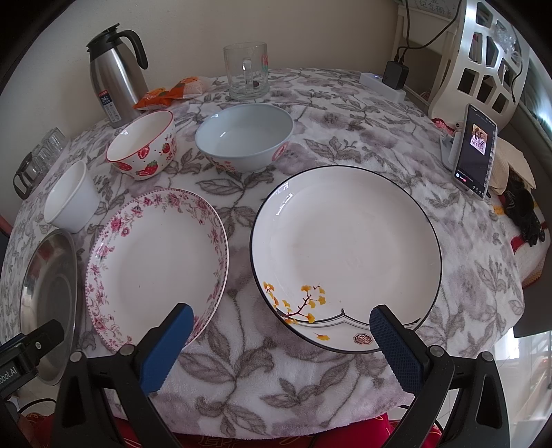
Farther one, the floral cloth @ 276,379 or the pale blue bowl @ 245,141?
My answer is the pale blue bowl.
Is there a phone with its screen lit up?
Yes, on the right.
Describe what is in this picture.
Plates, bowls, a metal thermos jug, a glass mug and a phone sit on a table with a leaf-patterned cloth, with black gripper fingers with blue tips at the bottom.
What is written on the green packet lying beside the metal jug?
The packet beside the metal jug is orange, not green.
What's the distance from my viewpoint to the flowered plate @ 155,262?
The camera is 0.194 metres from the flowered plate @ 155,262.
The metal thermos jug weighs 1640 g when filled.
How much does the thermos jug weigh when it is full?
The thermos jug weighs 1640 g when full.
